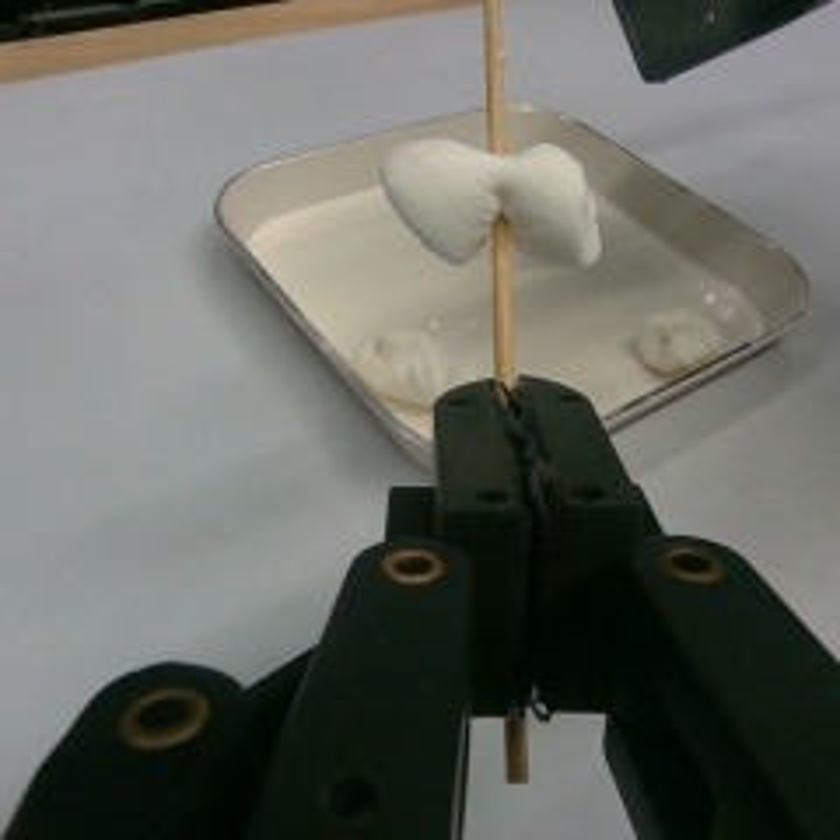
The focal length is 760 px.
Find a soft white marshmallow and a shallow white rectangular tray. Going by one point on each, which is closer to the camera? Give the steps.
Soft white marshmallow: pixel (677, 341), depth ≈ 21.4 cm
Shallow white rectangular tray: pixel (348, 271), depth ≈ 24.9 cm
Comparison: 21.4 < 24.9
Answer: soft white marshmallow
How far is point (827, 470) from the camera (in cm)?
20.7
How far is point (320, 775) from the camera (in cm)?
4.9
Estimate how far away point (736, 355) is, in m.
0.21
